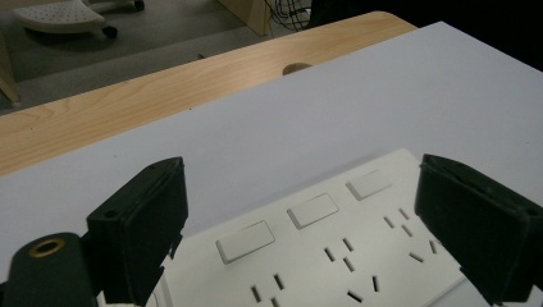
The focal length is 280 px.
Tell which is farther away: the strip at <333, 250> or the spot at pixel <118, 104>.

The spot at pixel <118, 104>.

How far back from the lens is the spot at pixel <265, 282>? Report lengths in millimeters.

About 138 millimeters.

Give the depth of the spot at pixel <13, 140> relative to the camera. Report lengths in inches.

About 9.3 inches.

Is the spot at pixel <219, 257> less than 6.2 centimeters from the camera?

No.

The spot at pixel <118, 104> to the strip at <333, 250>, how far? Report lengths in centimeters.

About 24.7 centimeters.

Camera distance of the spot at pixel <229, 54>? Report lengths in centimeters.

About 34.7 centimeters.

